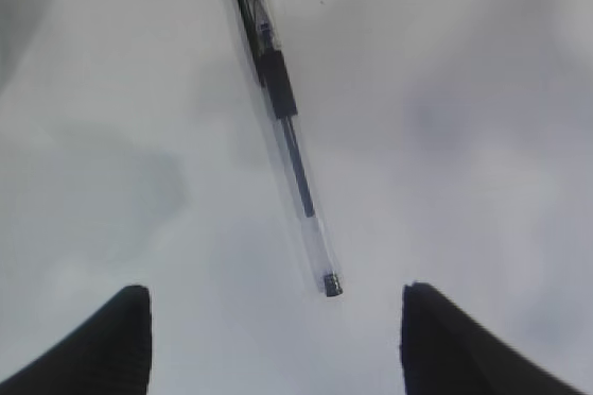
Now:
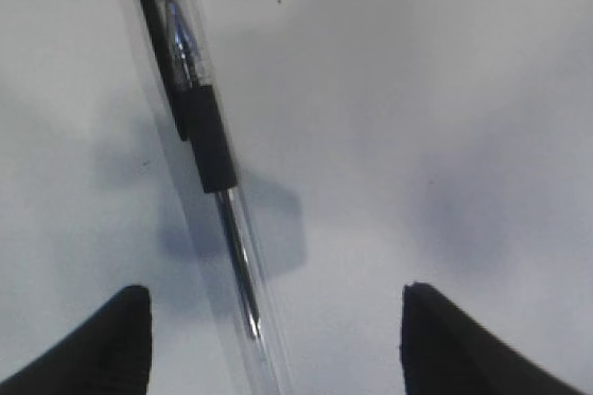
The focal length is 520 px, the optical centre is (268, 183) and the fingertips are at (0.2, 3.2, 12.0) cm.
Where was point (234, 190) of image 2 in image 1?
[295, 117]
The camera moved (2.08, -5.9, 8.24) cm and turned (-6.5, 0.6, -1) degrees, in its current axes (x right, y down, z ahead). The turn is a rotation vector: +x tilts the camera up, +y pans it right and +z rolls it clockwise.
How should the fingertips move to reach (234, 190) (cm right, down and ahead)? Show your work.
In image 1: (295, 117)
Lens distortion: small
Without the rotation = (295, 117) rotated by (6.5, -0.6, 1) degrees = (292, 56)
Disparity in y = 56 − 190 = -134 px
Pixels from centre = 56 − 183 = -127 px
Depth = (focal length × move down − pixels from centre × move ahead) / disparity = (520 × (-5.9) − (-127) × 8.24) / (-134) = (-3068 − (-1046.48)) / (-134) = -2021.52 / (-134) = 15.1 cm
Right of the camera = (x − centre x) × depth / focal length = (234 − 268) × 15.1 / 520 = -1.0 cm
Down from the camera = (y − centre y) × depth / focal length = (190 − 183) × 15.1 / 520 = 0.2 cm
Offset = (right, down, depth) − fingertips = (-1.0, 0.2, 15.1) − (0.2, 3.2, 12.0) = (-1.2, -3.0, 3.1) cm
Is that point where the fingertips would close? no
